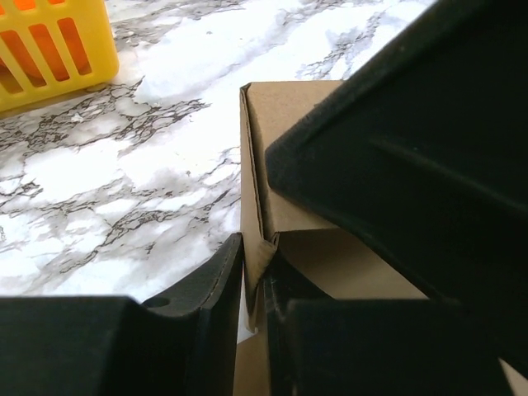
which direction does the yellow basket at pixel 58,49 need to be dragged to reach the box at pixel 331,256, right or left?
right

relative to the yellow basket at pixel 58,49, is the box at pixel 331,256 down or up in the photo
down

